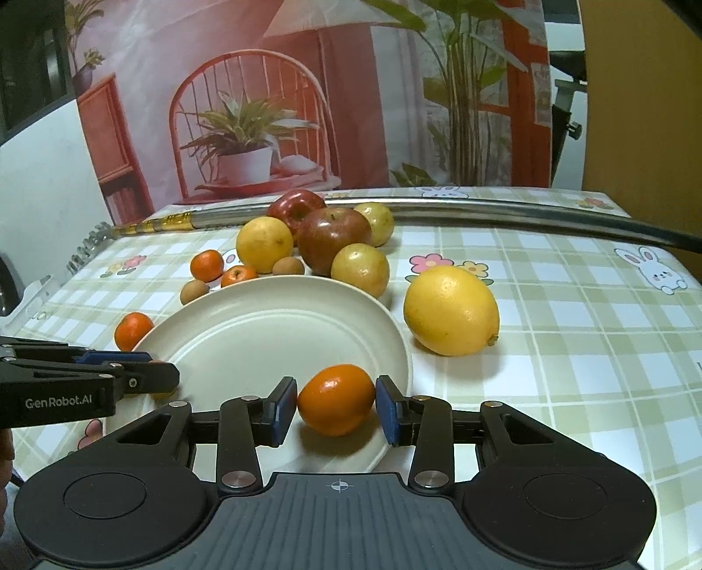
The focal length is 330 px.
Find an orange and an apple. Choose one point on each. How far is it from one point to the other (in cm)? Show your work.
Orange: pixel (334, 402), depth ≈ 12.5 cm
Apple: pixel (327, 230), depth ≈ 27.5 cm
Offset in the image plane ≈ 10.2 cm
Depth offset = 27.5 − 12.5 = 15.0 cm
Total distance = √(offset in the image plane² + depth offset²) = √(10.2² + 15.0²) = 18.1 cm
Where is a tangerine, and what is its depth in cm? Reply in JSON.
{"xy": [208, 264], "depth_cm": 32.3}
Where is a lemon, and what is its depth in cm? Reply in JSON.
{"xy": [449, 309], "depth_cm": 18.2}
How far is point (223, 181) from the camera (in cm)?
76.4
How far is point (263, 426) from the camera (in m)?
0.091
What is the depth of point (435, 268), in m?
0.204
